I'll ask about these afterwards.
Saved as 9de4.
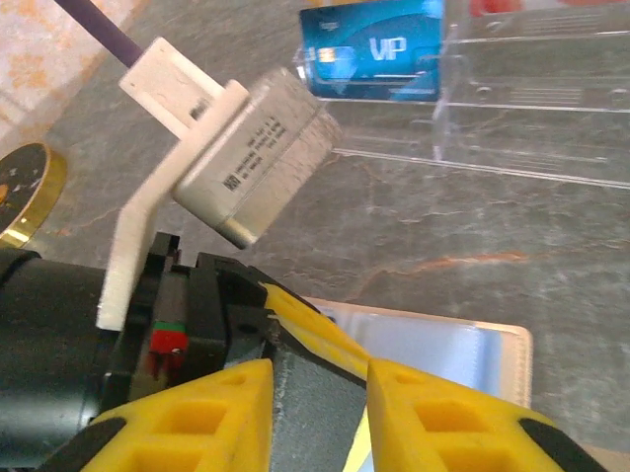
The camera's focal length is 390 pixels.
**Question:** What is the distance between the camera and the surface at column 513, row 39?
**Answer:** About 0.204 meters

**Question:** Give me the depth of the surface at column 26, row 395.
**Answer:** About 0.092 meters

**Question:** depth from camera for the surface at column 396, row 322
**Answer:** About 0.191 meters

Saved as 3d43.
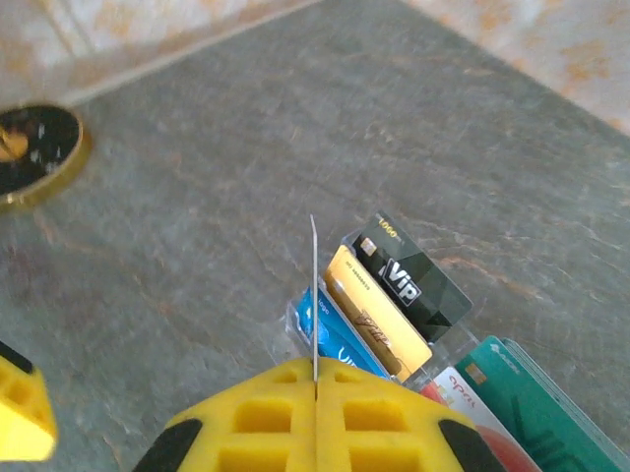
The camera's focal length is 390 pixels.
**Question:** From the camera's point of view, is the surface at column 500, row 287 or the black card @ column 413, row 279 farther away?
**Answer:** The surface at column 500, row 287

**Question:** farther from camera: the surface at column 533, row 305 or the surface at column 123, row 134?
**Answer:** The surface at column 123, row 134

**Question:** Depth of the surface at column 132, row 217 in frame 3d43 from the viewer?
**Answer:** About 0.395 meters

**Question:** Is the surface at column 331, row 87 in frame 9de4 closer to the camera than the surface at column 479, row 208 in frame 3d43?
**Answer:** Yep

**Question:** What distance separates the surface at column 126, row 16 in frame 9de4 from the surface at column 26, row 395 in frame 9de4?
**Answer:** About 0.723 meters

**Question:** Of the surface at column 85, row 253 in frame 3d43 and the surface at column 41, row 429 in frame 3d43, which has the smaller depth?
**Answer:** The surface at column 41, row 429 in frame 3d43

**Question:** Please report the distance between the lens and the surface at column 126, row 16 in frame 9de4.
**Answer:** About 0.638 meters

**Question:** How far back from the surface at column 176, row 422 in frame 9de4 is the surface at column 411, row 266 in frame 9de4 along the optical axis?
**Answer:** About 0.137 meters

